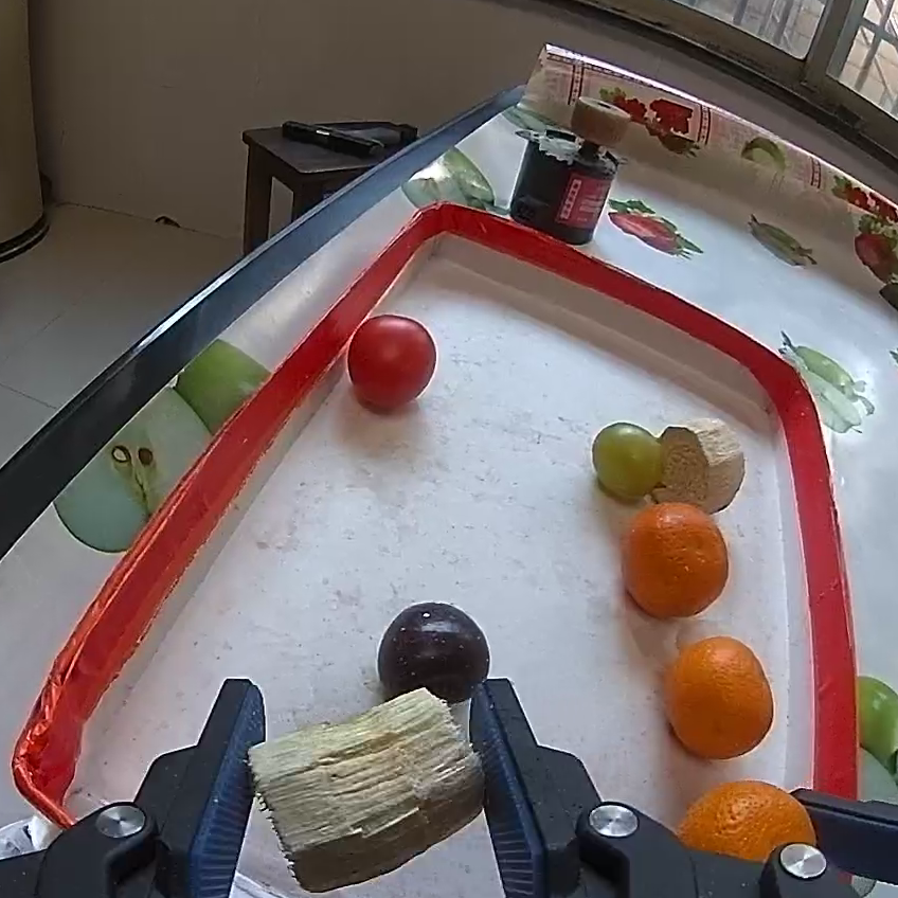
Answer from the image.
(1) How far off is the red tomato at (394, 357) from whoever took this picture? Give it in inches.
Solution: About 8.5 in.
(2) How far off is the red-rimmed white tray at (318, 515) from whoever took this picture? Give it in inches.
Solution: About 7.8 in.
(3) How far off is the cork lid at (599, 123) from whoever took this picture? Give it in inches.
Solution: About 12.0 in.
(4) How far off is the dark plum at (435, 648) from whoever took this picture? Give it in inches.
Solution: About 6.0 in.
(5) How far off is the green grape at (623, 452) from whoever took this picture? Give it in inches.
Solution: About 8.3 in.
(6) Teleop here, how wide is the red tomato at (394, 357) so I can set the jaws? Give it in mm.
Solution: It measures about 31 mm.
